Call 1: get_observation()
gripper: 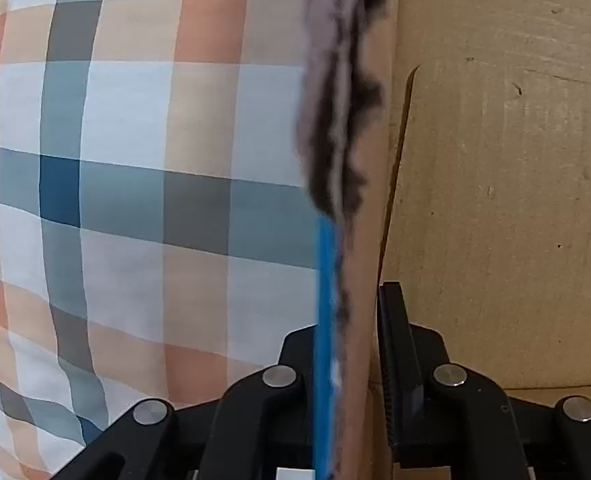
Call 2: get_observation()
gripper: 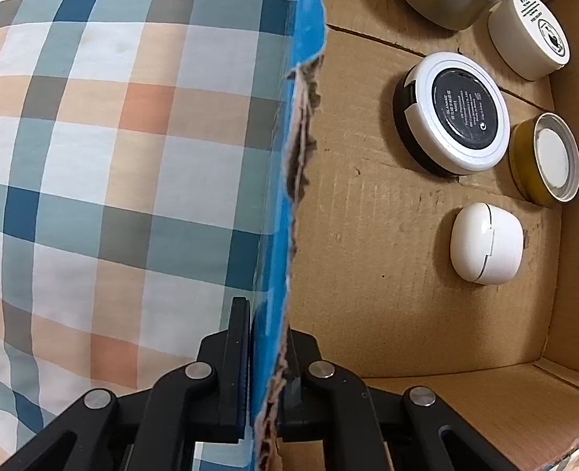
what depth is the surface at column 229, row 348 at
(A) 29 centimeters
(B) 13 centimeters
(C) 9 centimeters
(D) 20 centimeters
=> C
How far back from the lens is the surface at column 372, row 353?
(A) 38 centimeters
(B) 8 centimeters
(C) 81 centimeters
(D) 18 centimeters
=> D
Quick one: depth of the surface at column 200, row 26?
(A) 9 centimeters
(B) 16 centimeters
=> B
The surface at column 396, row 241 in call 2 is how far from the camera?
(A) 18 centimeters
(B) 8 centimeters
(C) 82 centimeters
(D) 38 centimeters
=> A
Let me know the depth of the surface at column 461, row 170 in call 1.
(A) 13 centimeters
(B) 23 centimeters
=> A
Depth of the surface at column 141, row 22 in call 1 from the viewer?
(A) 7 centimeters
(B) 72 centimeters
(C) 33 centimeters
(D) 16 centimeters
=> D
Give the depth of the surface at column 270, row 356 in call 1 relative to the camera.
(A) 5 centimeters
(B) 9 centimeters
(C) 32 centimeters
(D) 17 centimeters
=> D
